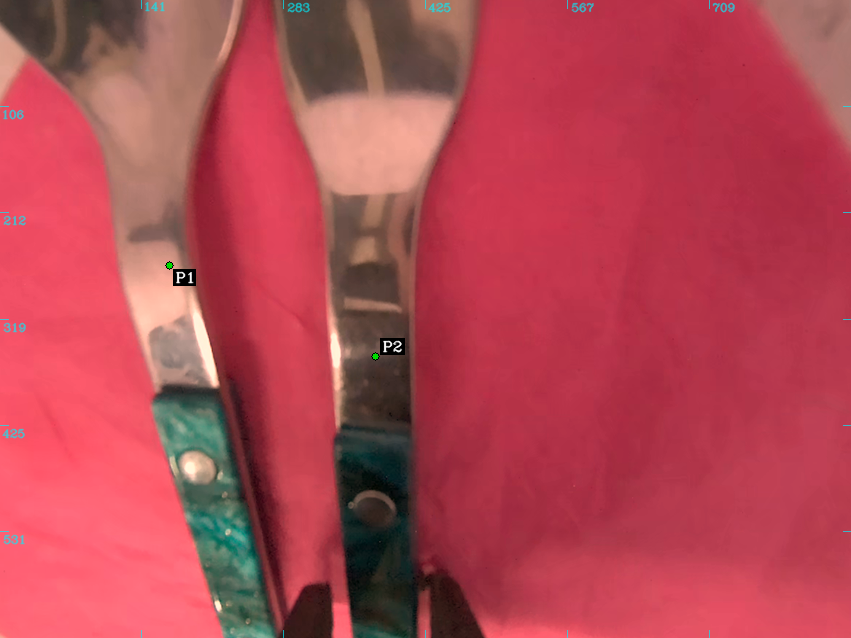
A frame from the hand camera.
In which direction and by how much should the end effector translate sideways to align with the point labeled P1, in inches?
1.0 in left.
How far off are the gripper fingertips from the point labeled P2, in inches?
2.1 in.
